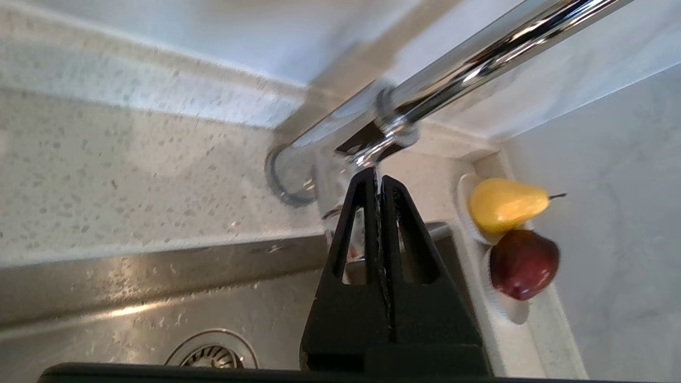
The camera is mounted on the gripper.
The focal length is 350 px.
If the tap at (367, 129) were picked up and set down at the yellow fruit at (507, 201), it would have traveled across the image to the right.
In the frame, the basin at (204, 307) relative to the yellow fruit at (507, 201) is on the left.
In image terms, the vertical direction the tap at (367, 129) must move to reach the yellow fruit at (507, 201) is down.
The answer for where the basin at (204, 307) is vertically in the image relative to the tap at (367, 129) is down.
Against the tap at (367, 129), in depth from the camera, the yellow fruit at (507, 201) is farther.
